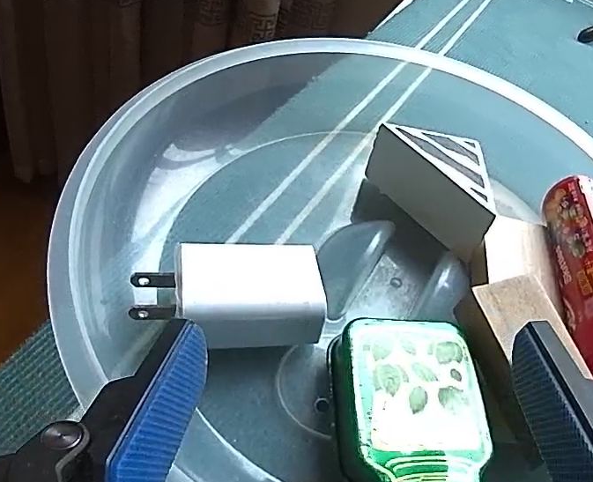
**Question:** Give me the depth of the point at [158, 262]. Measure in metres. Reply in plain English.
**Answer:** Along the camera's viewing axis, the point at [158, 262] is 0.183 metres out.

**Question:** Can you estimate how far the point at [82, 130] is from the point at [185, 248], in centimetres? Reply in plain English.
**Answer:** Measured point to point, the point at [185, 248] and the point at [82, 130] are 89.3 centimetres apart.

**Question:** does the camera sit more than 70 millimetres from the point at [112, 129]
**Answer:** Yes.

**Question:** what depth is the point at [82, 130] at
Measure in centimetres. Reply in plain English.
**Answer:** From the viewpoint of this photo, the point at [82, 130] is 94.8 centimetres away.

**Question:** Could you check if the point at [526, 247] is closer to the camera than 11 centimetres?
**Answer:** No.

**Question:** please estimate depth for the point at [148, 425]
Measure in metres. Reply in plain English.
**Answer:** The point at [148, 425] sits 0.089 metres from the camera.

